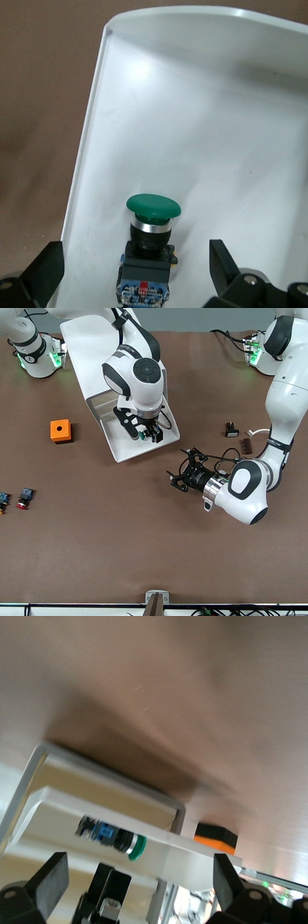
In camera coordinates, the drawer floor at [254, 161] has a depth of 0.190 metres.
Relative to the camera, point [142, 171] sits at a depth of 0.186 metres.
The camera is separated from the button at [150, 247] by 0.162 metres.
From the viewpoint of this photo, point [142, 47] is 0.180 metres away.
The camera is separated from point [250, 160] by 0.190 metres.
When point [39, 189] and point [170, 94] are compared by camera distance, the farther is point [39, 189].
